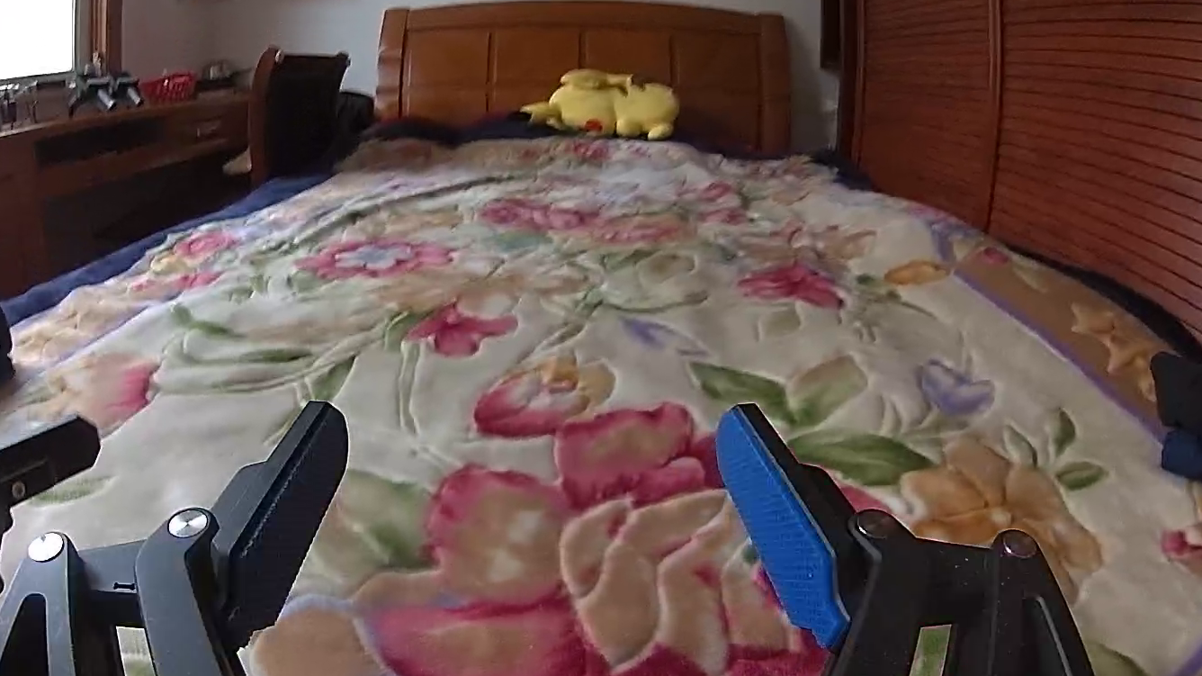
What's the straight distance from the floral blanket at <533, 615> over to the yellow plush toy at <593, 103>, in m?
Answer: Approximately 1.522 metres
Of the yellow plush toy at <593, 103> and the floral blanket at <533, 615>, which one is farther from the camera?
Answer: The yellow plush toy
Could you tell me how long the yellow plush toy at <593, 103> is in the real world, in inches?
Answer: Approximately 14.8 inches
